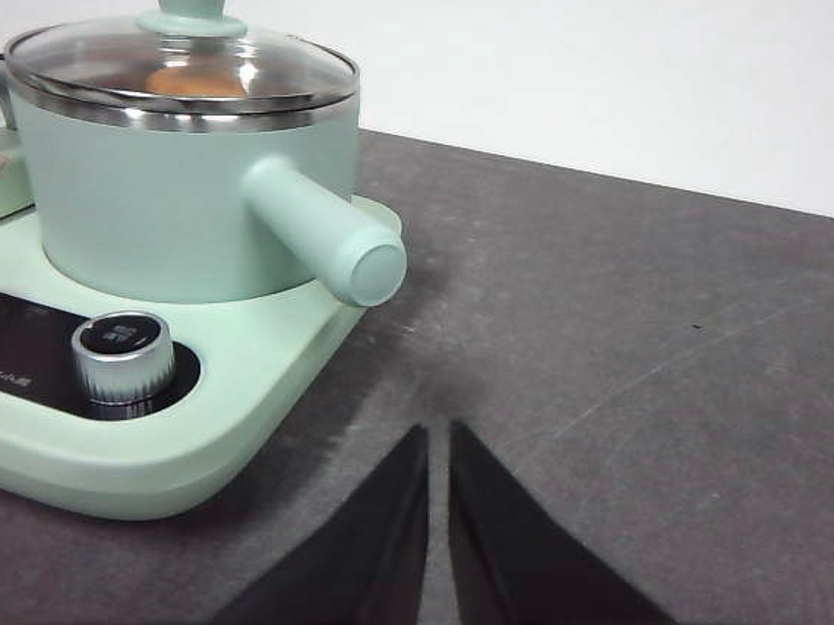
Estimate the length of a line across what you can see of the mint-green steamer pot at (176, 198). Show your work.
Real span ≈ 14.8 cm
Opposite edges: (32, 186), (357, 114)
Apparent span = sqrt((357 - 32)^2 + (186 - 114)^2) = 333 px
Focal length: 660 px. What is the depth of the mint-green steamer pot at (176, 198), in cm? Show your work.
Depth = focal length * real span / apparent span = 660 * 14.8 / 333 = 29.3 cm
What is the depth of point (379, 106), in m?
0.74
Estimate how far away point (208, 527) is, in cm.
26.2
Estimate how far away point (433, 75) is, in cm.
71.2
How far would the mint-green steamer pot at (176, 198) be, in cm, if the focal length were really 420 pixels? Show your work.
Depth = focal length * real span / apparent span = 420 * 14.8 / 333 = 18.7 cm
